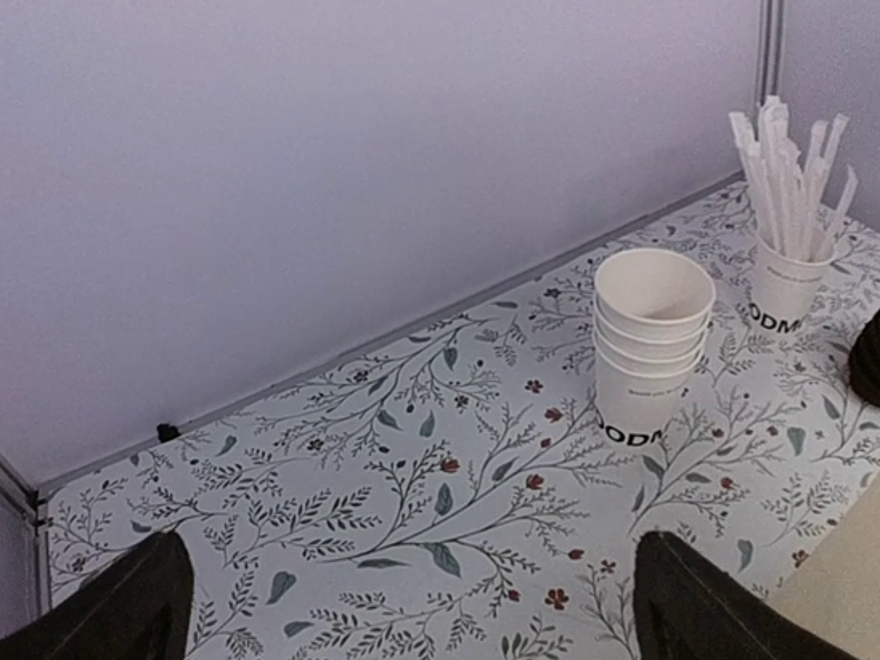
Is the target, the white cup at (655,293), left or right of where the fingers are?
right
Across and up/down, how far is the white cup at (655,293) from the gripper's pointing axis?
18.8 centimetres right, 8.1 centimetres down
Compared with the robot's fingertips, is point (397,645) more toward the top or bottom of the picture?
bottom
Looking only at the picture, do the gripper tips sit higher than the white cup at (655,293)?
no
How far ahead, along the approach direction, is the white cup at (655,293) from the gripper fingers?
roughly 29.2 centimetres
